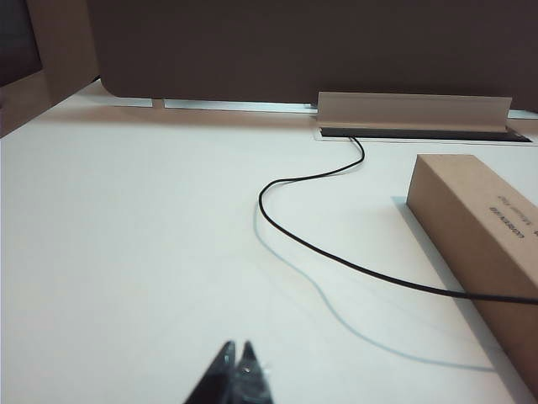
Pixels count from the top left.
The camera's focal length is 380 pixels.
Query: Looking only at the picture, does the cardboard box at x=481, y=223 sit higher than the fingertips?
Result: yes
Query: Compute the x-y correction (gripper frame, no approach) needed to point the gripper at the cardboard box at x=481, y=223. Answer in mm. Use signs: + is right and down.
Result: [176, 89]
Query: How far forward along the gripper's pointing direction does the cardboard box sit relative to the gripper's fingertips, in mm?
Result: 206
